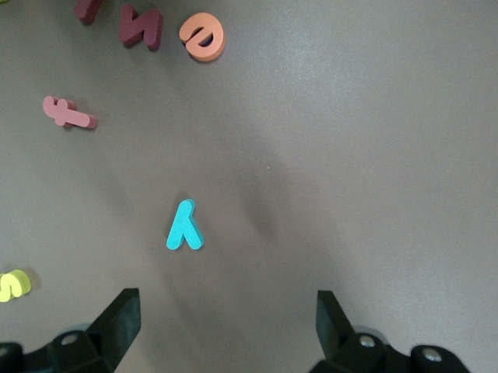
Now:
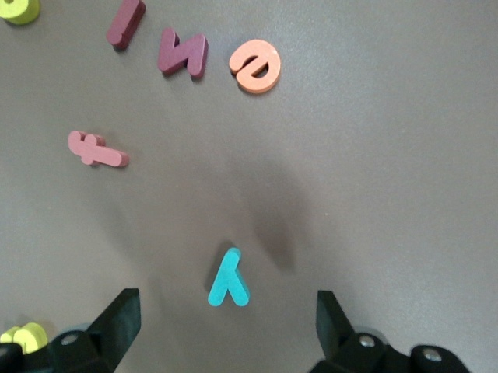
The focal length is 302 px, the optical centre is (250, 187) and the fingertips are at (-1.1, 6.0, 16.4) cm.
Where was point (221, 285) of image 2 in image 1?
[177, 231]
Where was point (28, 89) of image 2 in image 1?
[7, 59]
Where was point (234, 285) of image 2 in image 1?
[189, 231]
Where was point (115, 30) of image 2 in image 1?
[81, 6]
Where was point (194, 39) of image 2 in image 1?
[149, 13]
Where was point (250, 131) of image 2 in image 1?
[200, 95]
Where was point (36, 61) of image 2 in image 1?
[14, 34]
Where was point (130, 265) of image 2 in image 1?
[98, 216]
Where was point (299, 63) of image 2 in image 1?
[240, 33]
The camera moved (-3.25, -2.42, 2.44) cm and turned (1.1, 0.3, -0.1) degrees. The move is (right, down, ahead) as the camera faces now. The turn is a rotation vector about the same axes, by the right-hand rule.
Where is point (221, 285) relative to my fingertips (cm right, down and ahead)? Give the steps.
In image 1: (177, 231)
Lens distortion: small
With the camera's turn undone = (177, 231) rotated by (-1.1, -0.3, 0.1) degrees = (175, 237)
Parallax in y = 237 - 285 = -48 px
Pixels from centre = 237 - 187 = 50 px
Depth = (focal length · move down - pixels from centre · move ahead) / parallax = (302 · (-2.42) - 50 · 2.44) / (-48) = (-730.84 - 122) / (-48) = -852.84 / (-48) = 17.8 cm
Right of the camera = (x - centre x) · depth / focal length = (221 - 250) · 17.8 / 302 = -1.7 cm
Down from the camera = (y - centre y) · depth / focal length = (285 - 187) · 17.8 / 302 = 5.8 cm
Offset = (right, down, depth) - fingertips = (-1.7, 5.8, 17.8) - (-1.1, 6.0, 16.4) = (-0.6, -0.2, 1.4) cm
Is that point where the fingertips would close? maybe
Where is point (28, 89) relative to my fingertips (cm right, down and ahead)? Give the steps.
In image 1: (7, 59)
Lens distortion: small
With the camera's turn undone = (7, 59) rotated by (-1.1, -0.3, 0.1) degrees = (7, 65)
Parallax in y = 65 - 89 = -24 px
Pixels from centre = 65 - 187 = -122 px
Depth = (focal length · move down - pixels from centre · move ahead) / parallax = (302 · (-2.42) - (-122) · 2.44) / (-24) = (-730.84 - (-297.68)) / (-24) = -433.16 / (-24) = 18.0 cm
Right of the camera ≈ -13.4 cm
Down from the camera ≈ -5.9 cm
Offset = (right, down, depth) - fingertips = (-13.4, -5.9, 18.0) - (-1.1, 6.0, 16.4) = (-12.3, -11.9, 1.6) cm
Is that point where the fingertips would close? no
